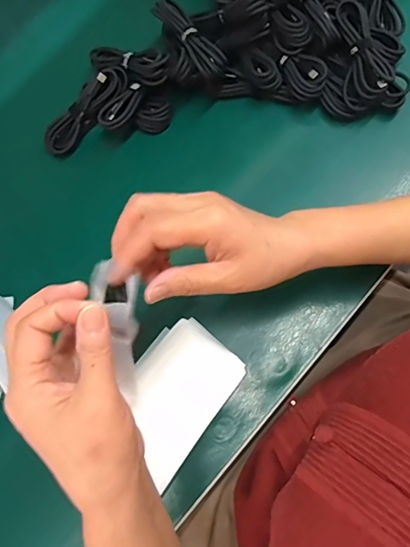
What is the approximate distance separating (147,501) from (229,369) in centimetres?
15.4

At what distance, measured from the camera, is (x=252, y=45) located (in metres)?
0.45

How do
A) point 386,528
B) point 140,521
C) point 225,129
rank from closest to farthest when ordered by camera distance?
point 386,528
point 140,521
point 225,129

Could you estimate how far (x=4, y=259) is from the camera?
1.553 feet

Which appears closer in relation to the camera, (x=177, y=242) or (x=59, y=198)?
(x=177, y=242)

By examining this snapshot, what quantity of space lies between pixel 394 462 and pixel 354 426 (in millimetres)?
33

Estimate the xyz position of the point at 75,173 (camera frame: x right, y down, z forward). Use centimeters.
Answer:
(-15.3, -11.9, 50.9)

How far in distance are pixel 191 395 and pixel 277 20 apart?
38.6 cm

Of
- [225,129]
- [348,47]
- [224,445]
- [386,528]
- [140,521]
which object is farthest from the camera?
[225,129]

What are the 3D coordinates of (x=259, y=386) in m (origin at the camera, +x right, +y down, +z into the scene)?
(0.051, 0.105, 0.386)

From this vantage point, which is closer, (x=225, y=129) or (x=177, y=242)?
(x=177, y=242)

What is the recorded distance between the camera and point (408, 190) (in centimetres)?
41.3

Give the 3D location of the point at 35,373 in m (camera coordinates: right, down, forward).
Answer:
(-0.094, 0.055, 0.237)

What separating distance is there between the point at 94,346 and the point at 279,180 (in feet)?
1.06

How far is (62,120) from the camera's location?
1.533 ft

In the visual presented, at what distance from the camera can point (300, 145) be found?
468mm

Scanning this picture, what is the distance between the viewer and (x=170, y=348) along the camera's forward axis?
1.291 ft

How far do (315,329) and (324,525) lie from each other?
0.20m

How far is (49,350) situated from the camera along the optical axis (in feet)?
0.81

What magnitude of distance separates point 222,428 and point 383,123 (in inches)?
14.11

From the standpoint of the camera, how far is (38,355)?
0.24m

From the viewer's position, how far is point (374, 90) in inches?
16.18

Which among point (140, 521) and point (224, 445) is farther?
point (224, 445)
